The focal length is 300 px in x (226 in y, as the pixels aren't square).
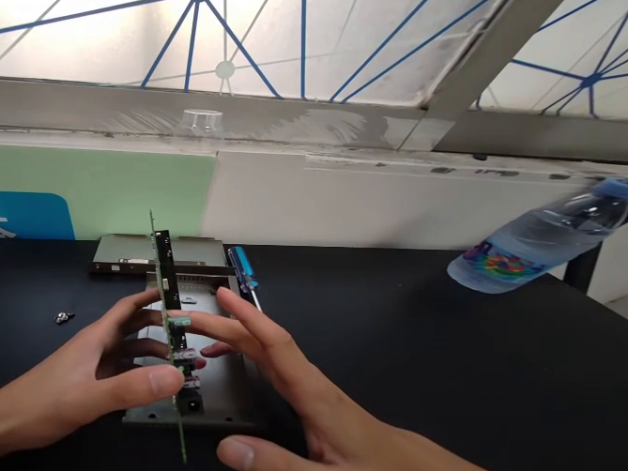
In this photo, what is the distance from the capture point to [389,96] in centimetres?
45.7

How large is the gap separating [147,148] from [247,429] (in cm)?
35.2

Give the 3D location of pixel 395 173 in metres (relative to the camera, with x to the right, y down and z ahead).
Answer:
(0.093, -0.107, 0.471)

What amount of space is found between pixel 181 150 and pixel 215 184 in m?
0.075

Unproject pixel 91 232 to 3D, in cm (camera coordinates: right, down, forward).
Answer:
(-29.4, -0.7, 33.8)

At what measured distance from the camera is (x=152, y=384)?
0.121 meters

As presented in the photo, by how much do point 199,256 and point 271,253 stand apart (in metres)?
0.169

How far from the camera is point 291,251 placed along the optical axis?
0.544m

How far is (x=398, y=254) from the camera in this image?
2.023 ft

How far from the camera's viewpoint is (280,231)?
1.553ft

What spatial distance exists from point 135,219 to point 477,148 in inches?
21.60

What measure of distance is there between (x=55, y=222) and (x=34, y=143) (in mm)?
141

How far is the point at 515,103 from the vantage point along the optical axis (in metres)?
0.611

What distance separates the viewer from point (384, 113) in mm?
468

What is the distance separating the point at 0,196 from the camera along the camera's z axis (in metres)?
0.248

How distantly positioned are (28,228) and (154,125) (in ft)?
0.841

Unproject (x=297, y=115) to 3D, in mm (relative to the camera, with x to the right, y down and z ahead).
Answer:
(-20, -202, 408)

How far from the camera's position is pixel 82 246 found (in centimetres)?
34.2
